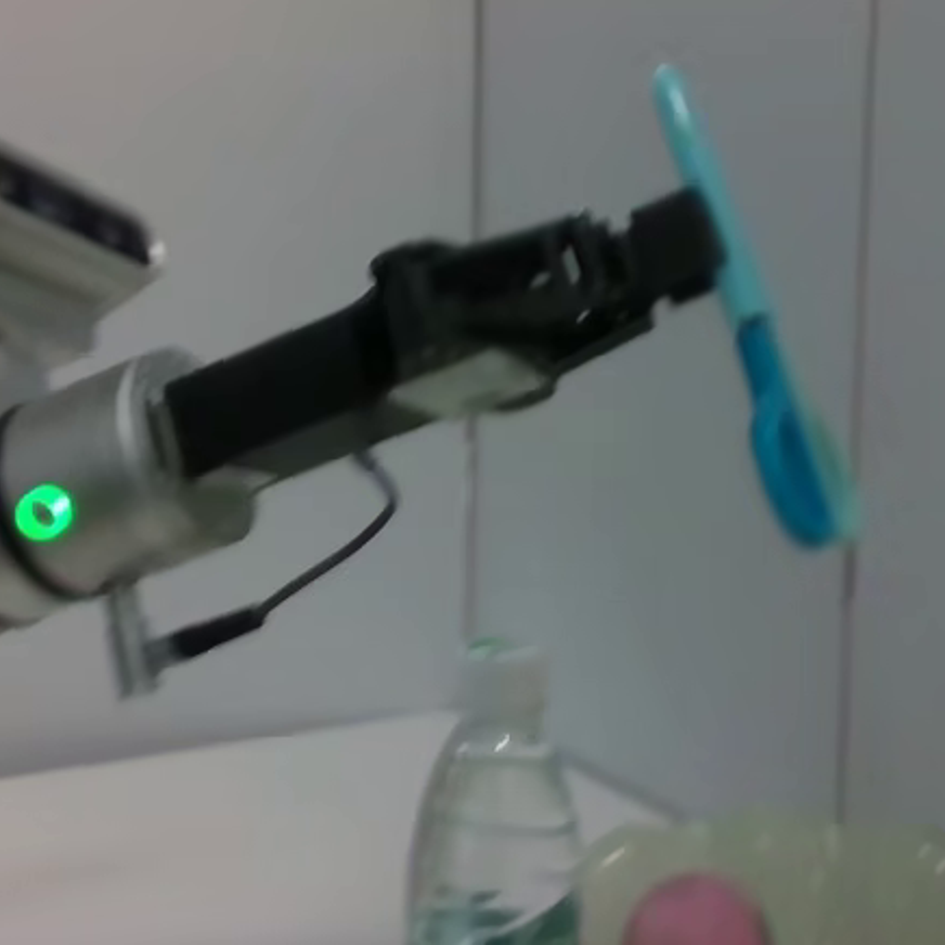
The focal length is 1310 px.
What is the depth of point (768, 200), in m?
0.69
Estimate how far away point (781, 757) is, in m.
0.69
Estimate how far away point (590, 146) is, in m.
0.84
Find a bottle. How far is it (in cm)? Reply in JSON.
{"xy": [497, 848], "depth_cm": 42.4}
